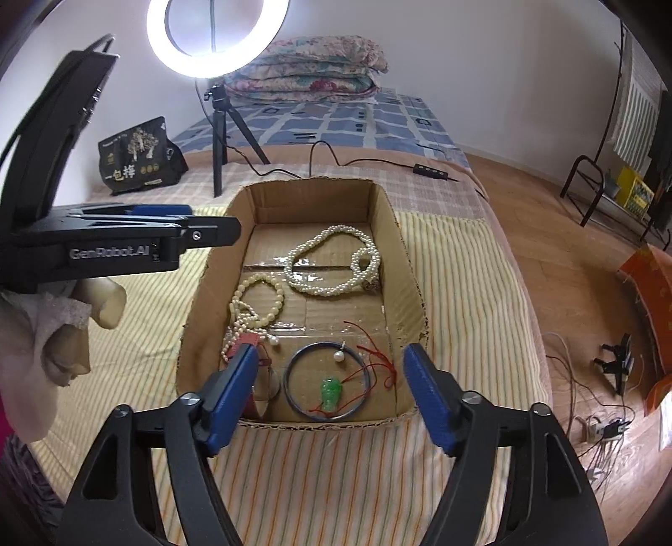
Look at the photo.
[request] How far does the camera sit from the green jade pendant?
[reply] 19.6 cm
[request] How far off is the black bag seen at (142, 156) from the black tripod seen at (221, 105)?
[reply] 22.5 cm
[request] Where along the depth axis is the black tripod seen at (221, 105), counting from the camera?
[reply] 34.0 cm
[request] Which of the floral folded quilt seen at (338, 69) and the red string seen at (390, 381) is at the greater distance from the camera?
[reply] the floral folded quilt
